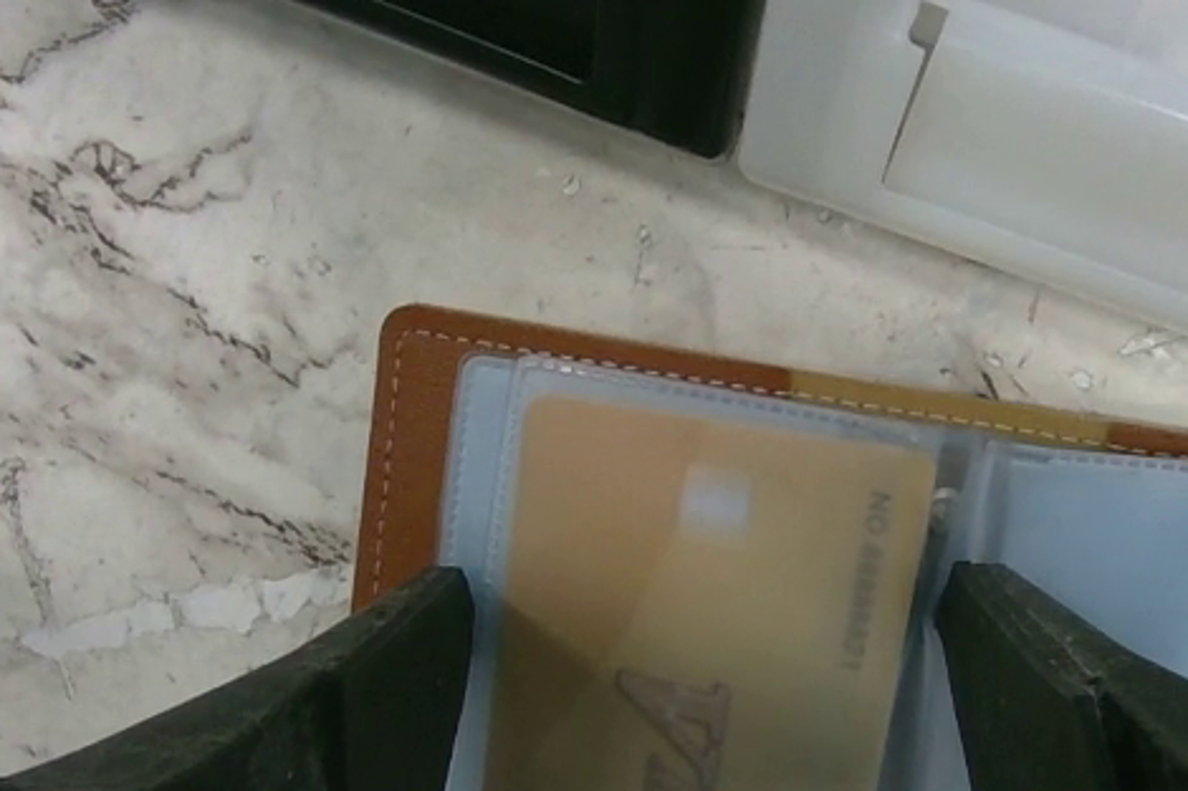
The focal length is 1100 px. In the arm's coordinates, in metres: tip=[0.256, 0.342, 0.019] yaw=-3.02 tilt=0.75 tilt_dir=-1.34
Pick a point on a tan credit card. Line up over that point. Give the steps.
Tan credit card: pixel (711, 539)
Spot straight below the gripper: (711, 587)
Gap right in the image ≈ 0.000 m
Gap up in the image ≈ 0.007 m
Image right, in the arm's axes = (cos(yaw), sin(yaw)) = (cos(-3.02), sin(-3.02)) = (-0.993, -0.121)
Image up, in the arm's axes = (-sin(yaw), cos(yaw)) = (0.121, -0.993)
Move = gap right × image right + gap up × image up = 0.000 × (-0.993, -0.121) + 0.007 × (0.121, -0.993) = (0.001, -0.007) m
New position = tip + move = (0.256, 0.342) + (0.001, -0.007) = (0.257, 0.335) m
Length of the move = √(0.001² + (-0.007)²) = 0.007 m
Lined up before moving (within 0.02 m)? 0.007 < 0.02, so yes
